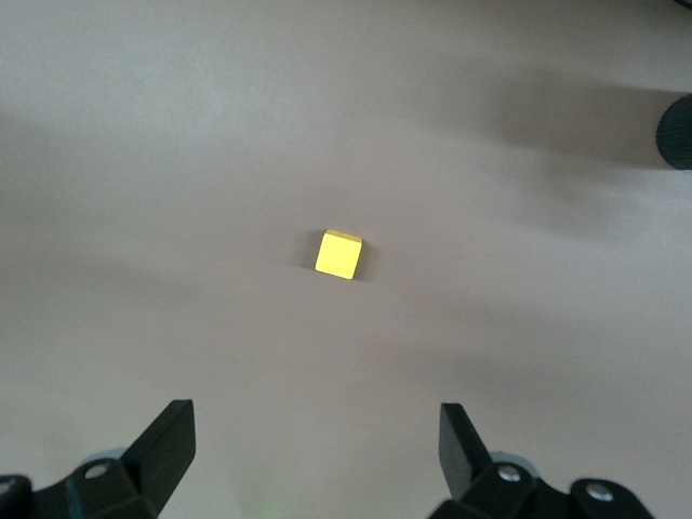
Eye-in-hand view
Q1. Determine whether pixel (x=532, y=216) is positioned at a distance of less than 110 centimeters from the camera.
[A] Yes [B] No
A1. [A] Yes

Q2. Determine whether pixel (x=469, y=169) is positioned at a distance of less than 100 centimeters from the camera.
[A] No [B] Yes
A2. [B] Yes

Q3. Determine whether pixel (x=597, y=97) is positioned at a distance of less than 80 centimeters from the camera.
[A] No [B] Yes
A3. [B] Yes

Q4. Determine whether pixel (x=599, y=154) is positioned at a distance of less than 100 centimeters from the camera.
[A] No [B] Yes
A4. [B] Yes

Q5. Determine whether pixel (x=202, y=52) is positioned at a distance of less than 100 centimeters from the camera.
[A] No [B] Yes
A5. [B] Yes

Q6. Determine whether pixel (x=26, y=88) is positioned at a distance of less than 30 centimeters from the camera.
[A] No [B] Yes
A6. [A] No

